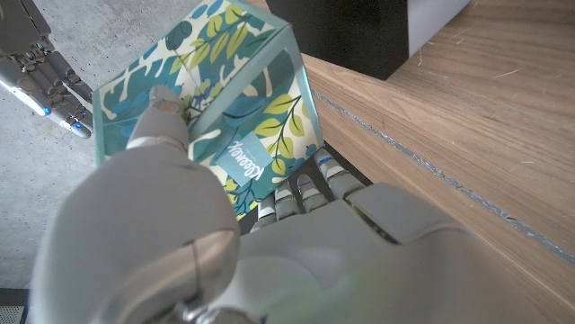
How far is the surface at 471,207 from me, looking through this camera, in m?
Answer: 0.297 metres.
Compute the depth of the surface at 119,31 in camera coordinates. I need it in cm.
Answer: 72.8 centimetres.
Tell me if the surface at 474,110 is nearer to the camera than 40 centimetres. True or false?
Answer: True.
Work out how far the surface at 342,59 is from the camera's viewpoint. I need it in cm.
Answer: 17.4 centimetres.
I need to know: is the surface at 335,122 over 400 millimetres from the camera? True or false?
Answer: True.
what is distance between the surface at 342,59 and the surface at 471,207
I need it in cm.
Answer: 29.3 centimetres.
